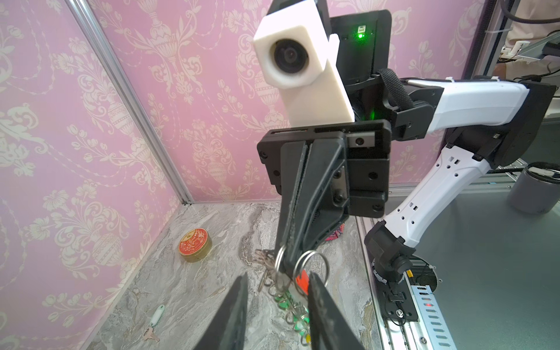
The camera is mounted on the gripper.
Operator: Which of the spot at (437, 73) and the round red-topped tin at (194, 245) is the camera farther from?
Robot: the round red-topped tin at (194, 245)
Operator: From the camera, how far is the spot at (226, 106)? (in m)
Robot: 0.652 m
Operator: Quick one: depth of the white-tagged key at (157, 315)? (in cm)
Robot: 52.5 cm
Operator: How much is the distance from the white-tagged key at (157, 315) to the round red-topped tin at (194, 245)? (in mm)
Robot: 183 mm
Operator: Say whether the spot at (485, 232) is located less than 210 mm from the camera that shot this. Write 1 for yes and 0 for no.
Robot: 0
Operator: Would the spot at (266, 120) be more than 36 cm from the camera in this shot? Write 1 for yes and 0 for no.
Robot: 1
